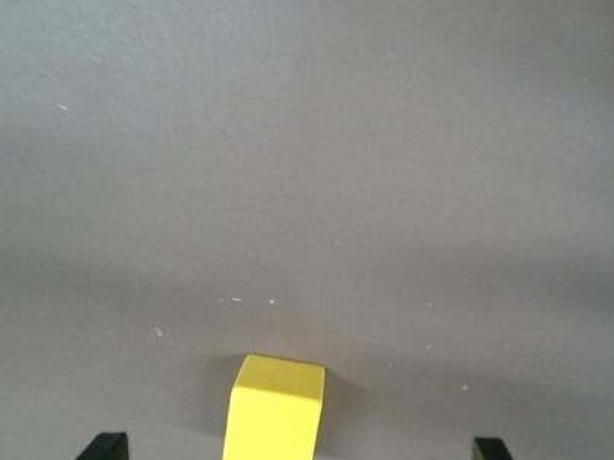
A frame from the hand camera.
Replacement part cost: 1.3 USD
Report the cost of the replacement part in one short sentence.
The replacement part costs 1.3 USD.
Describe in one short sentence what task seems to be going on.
The gripper seems to be lining up to pick up a yellow block.
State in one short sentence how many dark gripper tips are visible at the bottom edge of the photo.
There are two dark gripper tips visible.
What's the range from the camera to the block at (273, 415) in millimeters? Just the number.
321
Please report the distance between the lens and pixel (80, 264). Measure in millimeters. Just the number.
368
Straight-line distance, pixel (361, 323) to the block at (273, 415) in millimeters? Just the number.
78
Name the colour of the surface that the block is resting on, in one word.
Grey
Pixel (512, 109) is how far from the camera in millimeters? Just the number.
328
